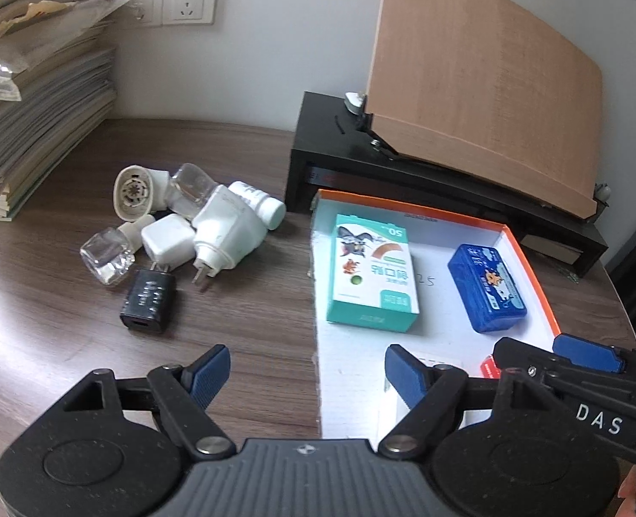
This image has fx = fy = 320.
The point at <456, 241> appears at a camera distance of 0.339 m.
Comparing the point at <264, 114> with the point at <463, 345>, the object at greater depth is the point at <264, 114>.
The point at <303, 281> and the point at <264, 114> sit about 0.320 m from each other.
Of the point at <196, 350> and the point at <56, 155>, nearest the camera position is the point at <196, 350>.
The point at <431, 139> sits 0.301 m from the camera.
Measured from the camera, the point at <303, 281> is 0.280 m away.
